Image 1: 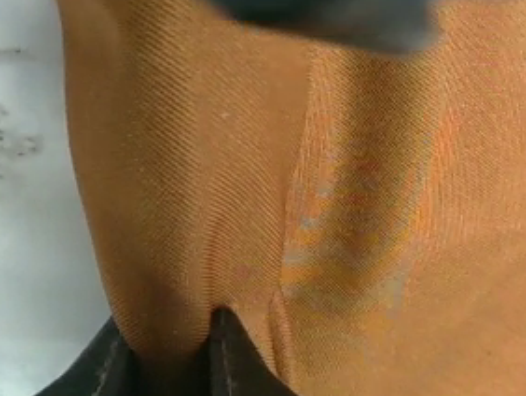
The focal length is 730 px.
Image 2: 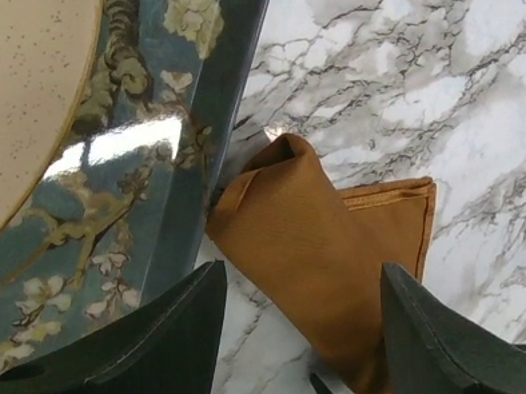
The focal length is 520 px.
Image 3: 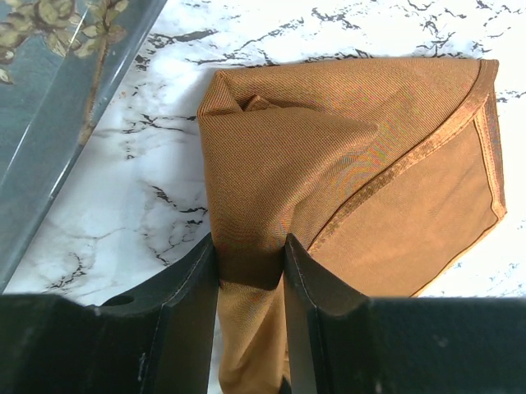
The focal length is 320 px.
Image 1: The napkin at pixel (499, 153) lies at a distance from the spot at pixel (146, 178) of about 7.8 centimeters.
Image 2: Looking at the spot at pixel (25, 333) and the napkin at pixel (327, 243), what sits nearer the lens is the spot at pixel (25, 333).
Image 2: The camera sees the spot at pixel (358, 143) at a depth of 27.9 centimeters.
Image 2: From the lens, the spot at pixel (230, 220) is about 22.2 centimeters away.
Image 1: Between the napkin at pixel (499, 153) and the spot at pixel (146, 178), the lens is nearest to the spot at pixel (146, 178).
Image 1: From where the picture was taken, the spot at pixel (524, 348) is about 18.3 centimeters away.
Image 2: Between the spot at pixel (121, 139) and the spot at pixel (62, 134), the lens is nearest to the spot at pixel (62, 134).
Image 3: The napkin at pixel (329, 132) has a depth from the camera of 12.5 centimeters.
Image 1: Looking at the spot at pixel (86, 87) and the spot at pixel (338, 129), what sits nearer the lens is the spot at pixel (86, 87).
